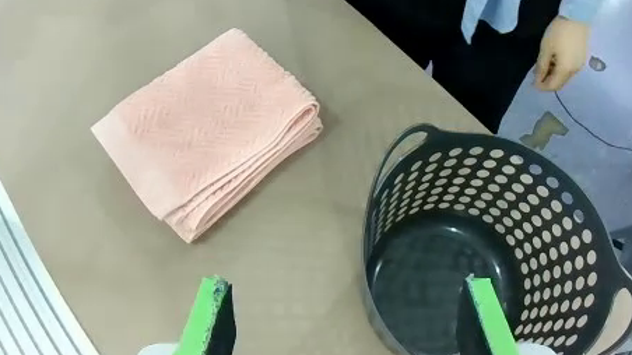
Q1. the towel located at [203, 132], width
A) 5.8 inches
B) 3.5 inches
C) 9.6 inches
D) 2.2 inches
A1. C

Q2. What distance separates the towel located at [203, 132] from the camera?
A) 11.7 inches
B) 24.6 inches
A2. B

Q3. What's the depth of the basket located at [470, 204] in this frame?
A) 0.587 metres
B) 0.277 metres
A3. A

